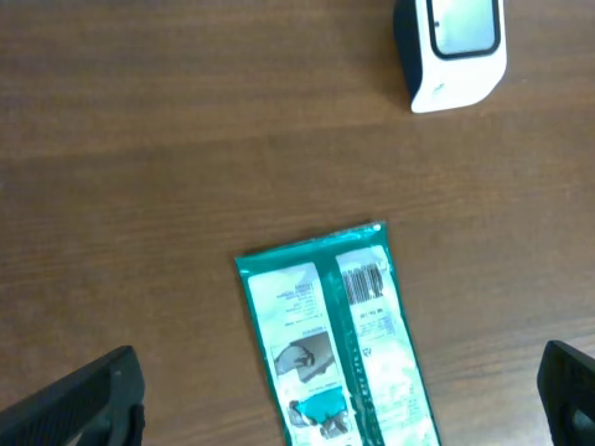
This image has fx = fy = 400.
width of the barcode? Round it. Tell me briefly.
Something like 3 cm.

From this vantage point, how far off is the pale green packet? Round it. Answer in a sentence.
That's 36 cm.

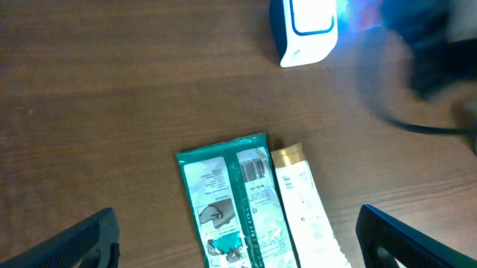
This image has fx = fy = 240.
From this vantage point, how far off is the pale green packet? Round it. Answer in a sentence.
That's 36 cm.

